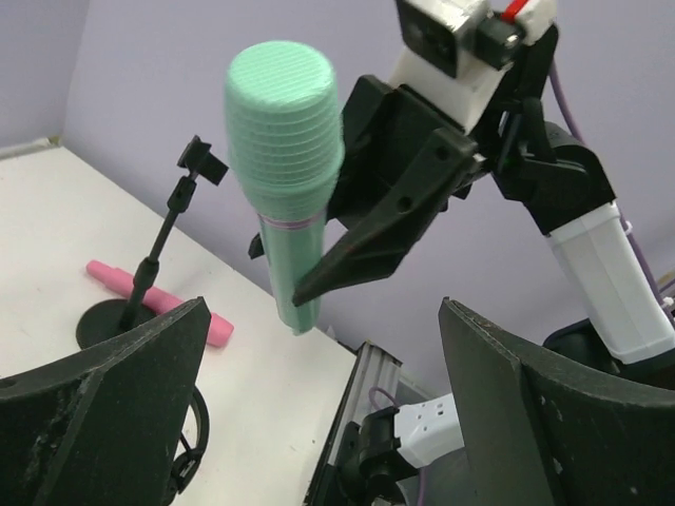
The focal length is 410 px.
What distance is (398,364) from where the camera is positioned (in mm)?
868

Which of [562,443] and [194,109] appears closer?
[562,443]

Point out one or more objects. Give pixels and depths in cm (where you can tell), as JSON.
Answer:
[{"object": "mint microphone", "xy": [285, 190], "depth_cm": 15.1}, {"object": "pink microphone", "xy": [158, 306]}]

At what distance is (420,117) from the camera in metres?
0.23

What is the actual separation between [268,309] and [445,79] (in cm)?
61.8

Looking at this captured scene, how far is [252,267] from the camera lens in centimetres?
84.7

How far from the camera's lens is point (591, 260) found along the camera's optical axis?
34.3cm

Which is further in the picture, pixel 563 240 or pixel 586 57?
pixel 586 57

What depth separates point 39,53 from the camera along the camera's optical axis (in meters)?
0.66

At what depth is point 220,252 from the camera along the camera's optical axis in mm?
850

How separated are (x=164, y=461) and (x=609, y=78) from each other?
672 millimetres

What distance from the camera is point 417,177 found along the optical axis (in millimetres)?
222

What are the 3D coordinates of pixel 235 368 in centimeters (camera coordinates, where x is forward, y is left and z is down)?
(64.7, 16.4, 17.3)

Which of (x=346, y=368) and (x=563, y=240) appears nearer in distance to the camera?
(x=563, y=240)

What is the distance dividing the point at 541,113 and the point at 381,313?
0.59 metres

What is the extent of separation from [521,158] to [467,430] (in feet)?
0.74

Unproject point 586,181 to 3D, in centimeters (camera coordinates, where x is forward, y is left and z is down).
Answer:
(29.1, -17.5, -5.4)

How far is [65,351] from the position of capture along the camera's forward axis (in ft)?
1.72
